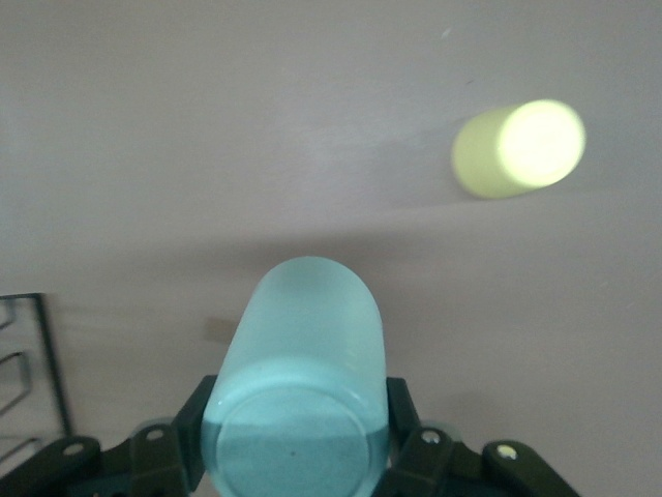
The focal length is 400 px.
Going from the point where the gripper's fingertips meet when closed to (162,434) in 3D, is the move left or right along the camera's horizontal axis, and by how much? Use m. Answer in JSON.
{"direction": "left", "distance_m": 0.038}

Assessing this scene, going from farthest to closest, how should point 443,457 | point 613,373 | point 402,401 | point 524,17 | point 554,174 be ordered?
point 613,373, point 524,17, point 554,174, point 402,401, point 443,457

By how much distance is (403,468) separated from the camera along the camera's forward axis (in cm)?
9.5

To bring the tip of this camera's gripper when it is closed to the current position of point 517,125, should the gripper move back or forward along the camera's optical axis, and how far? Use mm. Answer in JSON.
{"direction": "forward", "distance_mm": 96}

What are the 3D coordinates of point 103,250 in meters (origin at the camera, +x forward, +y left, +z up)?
(0.365, 0.211, 0.000)

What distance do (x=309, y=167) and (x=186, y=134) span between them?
11.1cm

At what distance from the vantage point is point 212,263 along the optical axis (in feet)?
1.197

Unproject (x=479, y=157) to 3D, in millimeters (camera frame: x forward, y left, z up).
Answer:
(293, -107, 68)

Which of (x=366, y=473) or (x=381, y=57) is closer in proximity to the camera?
(x=366, y=473)

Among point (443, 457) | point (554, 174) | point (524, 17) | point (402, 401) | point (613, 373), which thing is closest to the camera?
point (443, 457)

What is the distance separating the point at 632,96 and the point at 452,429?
334mm

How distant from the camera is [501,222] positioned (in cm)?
35.1

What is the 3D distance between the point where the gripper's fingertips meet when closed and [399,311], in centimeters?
21.4

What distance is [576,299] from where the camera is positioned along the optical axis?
14.17 inches

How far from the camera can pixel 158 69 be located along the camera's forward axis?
0.340m

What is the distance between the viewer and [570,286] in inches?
14.10

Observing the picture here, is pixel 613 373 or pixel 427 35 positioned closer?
pixel 427 35

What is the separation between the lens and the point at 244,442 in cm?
11.6

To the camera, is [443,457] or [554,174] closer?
[443,457]

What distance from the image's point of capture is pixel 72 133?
350 mm

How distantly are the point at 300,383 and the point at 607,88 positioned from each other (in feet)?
1.207

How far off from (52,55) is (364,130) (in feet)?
0.907

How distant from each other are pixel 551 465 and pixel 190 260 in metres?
0.397

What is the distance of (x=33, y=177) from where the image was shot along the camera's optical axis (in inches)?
14.07

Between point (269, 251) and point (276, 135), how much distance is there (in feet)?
0.334

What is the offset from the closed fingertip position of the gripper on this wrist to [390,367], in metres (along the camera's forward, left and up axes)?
(0.211, -0.064, -0.050)

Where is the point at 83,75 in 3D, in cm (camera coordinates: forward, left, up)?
(34.3, 21.7, 15.1)
